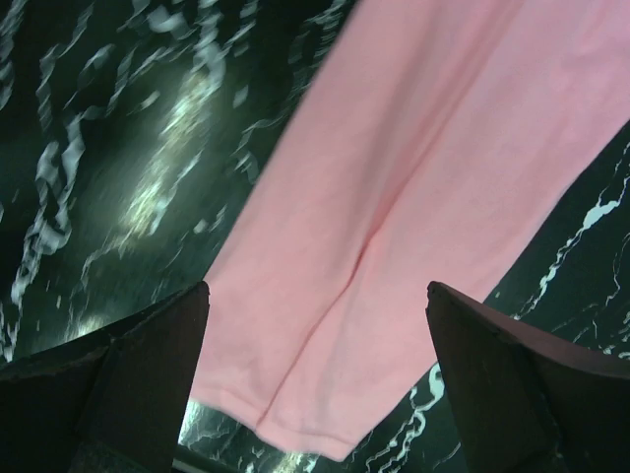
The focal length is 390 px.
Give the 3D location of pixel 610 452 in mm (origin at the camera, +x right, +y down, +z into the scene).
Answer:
(46, 33, 60)

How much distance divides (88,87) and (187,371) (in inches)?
8.51

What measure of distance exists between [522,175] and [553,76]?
2.50 inches

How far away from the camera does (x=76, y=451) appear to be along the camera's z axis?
0.07 metres

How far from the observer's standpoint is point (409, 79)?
0.789 feet

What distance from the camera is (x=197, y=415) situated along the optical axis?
0.34 meters

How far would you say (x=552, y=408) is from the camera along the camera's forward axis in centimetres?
7.0

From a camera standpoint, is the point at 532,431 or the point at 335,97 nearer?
the point at 532,431

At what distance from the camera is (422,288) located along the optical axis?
11.28 inches

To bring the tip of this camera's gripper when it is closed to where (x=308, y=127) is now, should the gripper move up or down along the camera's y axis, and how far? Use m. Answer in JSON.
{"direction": "up", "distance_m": 0.093}

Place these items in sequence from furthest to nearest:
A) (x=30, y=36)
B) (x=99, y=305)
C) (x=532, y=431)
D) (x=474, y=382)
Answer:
(x=99, y=305)
(x=30, y=36)
(x=474, y=382)
(x=532, y=431)

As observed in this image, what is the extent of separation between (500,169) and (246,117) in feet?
0.57

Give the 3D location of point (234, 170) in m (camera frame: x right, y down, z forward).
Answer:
(-0.058, -0.048, 0.267)

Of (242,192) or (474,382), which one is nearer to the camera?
(474,382)

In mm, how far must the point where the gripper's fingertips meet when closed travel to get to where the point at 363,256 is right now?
132

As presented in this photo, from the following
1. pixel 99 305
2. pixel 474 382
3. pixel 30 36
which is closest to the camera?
pixel 474 382

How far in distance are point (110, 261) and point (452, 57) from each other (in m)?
0.28

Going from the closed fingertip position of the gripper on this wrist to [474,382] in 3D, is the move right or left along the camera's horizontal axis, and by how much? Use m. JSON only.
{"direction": "right", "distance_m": 0.044}

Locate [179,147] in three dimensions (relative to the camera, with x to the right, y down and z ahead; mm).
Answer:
(-95, -64, 262)

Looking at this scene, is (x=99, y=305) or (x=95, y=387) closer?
(x=95, y=387)

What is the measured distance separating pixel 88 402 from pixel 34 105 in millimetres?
259

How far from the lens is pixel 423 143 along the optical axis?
251 mm

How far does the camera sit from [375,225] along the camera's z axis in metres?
0.27

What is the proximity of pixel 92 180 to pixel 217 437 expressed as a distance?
0.24m

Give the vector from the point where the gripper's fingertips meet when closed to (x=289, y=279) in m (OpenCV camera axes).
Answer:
(-0.019, 0.009, 0.134)

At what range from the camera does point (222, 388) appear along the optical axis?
313mm

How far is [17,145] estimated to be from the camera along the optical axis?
0.857ft
